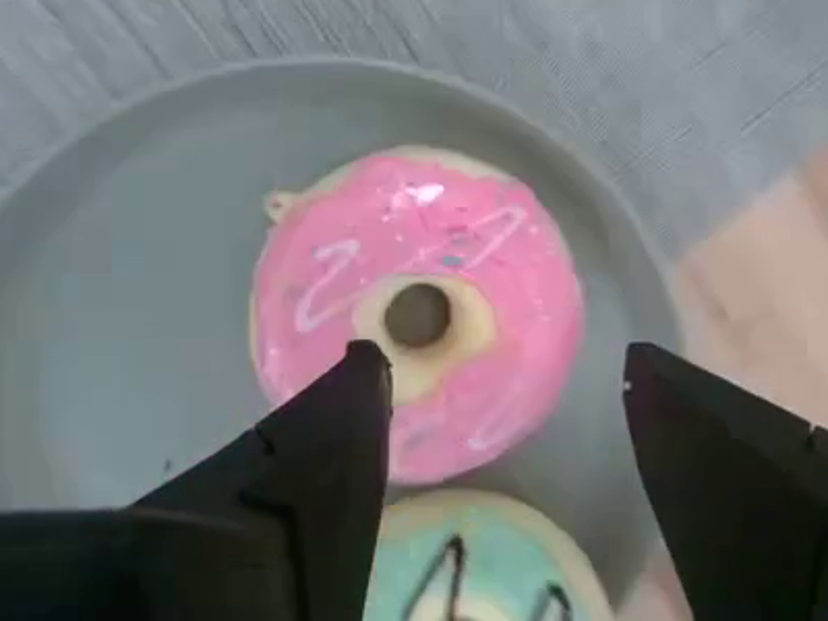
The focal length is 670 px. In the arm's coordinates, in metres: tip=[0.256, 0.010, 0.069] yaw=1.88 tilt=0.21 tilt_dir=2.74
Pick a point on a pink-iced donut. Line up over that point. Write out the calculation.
Pink-iced donut: at (417, 259)
Going straight down, the gripper lands at: (464, 296)
Gap right in the picture ≈ -0.011 m
Gap up in the picture ≈ 0.009 m
Picture right, in the arm's axes = (cos(yaw), sin(yaw)) = (cos(1.88), sin(1.88)) = (-0.304, 0.953)
Picture up, in the arm's axes = (-sin(yaw), cos(yaw)) = (-0.953, -0.304)
Move = gap right × picture right + gap up × picture up = -0.011 × (-0.304, 0.953) + 0.009 × (-0.953, -0.304) = (-0.005, -0.013) m
Target = tip + move = (0.256, 0.010) + (-0.005, -0.013) = (0.251, -0.003) m
Distance to move = √((-0.005)² + (-0.013)²) = 0.014 m
Lined up before the move (within 0.02 m)? 0.014 < 0.02, so yes
